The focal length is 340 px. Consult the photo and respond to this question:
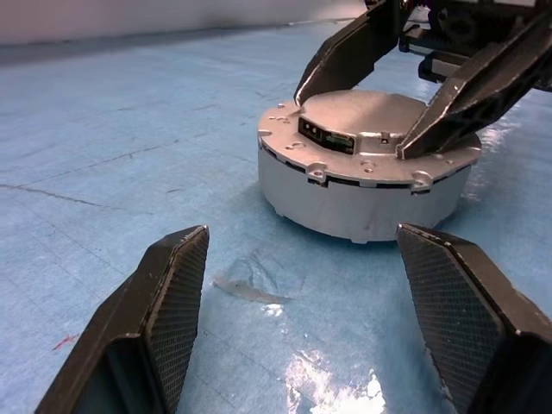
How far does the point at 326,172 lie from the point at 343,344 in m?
0.056

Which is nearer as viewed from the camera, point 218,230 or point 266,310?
point 266,310

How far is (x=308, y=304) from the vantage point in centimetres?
11.0

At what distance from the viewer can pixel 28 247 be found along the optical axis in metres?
0.124

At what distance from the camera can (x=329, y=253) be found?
130mm

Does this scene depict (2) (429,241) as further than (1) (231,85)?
No

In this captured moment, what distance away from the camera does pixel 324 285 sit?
0.116 meters

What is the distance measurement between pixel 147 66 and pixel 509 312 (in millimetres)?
416

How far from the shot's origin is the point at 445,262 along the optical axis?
0.079 m

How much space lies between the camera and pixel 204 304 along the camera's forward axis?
0.108m

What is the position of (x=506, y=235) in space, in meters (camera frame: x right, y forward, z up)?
(0.097, 0.139, -0.010)

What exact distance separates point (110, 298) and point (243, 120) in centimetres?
20.1

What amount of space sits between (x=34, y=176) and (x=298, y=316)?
0.152 m

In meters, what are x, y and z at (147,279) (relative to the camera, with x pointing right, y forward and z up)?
(-0.027, 0.071, -0.014)

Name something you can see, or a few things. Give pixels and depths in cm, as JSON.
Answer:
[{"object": "motor housing", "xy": [362, 194], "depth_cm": 11.5}]

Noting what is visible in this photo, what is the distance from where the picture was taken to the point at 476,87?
4.75 inches

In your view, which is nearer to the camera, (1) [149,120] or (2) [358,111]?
(2) [358,111]

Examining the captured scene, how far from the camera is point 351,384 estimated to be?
8.8 centimetres
